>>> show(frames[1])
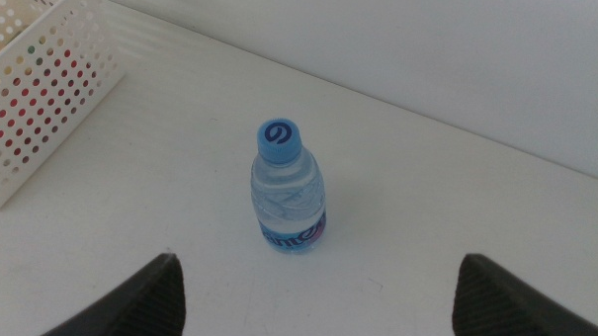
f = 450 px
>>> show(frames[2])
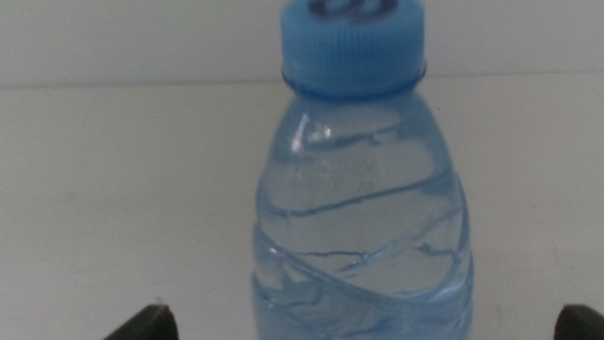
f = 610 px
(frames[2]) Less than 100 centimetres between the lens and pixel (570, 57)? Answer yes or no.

Yes.

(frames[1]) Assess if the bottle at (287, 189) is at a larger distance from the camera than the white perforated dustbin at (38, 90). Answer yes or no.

No.

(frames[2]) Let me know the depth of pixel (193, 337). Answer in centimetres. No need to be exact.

Roughly 27 centimetres.

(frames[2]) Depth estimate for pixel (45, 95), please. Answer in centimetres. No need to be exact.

Roughly 48 centimetres.

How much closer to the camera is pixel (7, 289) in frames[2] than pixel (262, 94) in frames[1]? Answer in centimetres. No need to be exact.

25 centimetres.

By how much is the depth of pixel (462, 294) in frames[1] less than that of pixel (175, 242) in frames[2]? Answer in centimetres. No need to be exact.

21 centimetres.

